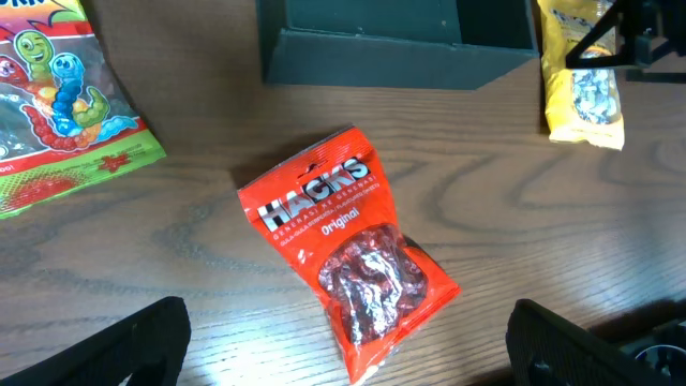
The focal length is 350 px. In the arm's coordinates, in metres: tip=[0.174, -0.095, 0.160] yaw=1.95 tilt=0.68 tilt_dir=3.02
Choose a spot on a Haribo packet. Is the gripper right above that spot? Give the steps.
Haribo packet: at (584, 118)
Spot straight below the gripper: (258, 266)
Gap right in the picture ≈ 0.319 m
Gap up in the picture ≈ 0.146 m
Picture right, in the arm's axes = (cos(yaw), sin(yaw)) = (cos(1.95), sin(1.95)) = (-0.370, 0.929)
Picture up, in the arm's axes = (-sin(yaw), cos(yaw)) = (-0.929, -0.370)
Move = gap right × picture right + gap up × picture up = 0.319 × (-0.370, 0.929) + 0.146 × (-0.929, -0.370) = (-0.254, 0.242) m
Target = tip + move = (0.174, -0.095) + (-0.254, 0.242) = (-0.080, 0.147) m
Length of the move = √((-0.254)² + 0.242²) = 0.351 m
Lined up (within 0.02 m)? 0.351 ≥ 0.02, so no
